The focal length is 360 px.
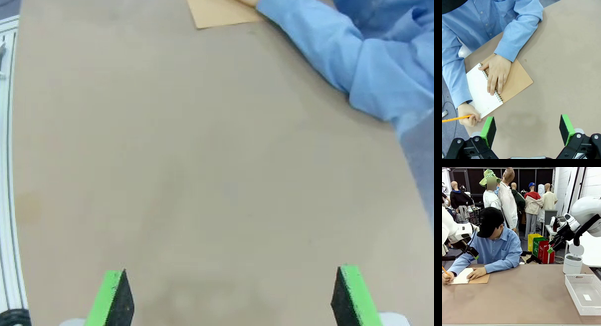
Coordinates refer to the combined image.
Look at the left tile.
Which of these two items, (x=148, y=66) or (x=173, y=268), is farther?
(x=148, y=66)

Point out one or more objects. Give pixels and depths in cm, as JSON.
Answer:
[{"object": "notebook", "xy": [218, 7], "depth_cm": 60.2}]

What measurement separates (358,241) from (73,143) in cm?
42.6

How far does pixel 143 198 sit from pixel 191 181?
0.226 feet

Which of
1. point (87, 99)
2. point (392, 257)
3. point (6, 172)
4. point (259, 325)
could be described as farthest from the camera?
point (6, 172)

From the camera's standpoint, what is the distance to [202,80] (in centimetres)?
54.4

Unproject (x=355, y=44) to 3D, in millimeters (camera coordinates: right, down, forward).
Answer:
(212, -185, 510)

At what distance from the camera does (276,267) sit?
45.5cm

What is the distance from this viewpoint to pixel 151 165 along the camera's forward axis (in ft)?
1.605

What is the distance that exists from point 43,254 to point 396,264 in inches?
19.48

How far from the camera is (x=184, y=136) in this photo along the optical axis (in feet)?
1.669

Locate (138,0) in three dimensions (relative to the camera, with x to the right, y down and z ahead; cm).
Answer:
(-14.2, -29.1, 59.6)

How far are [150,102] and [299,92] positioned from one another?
0.229m

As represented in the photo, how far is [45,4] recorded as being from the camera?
581mm

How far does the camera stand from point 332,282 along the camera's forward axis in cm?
45.3

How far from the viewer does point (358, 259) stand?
18.40 inches

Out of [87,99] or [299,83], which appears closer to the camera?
[87,99]

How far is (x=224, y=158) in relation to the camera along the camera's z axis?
0.502 metres
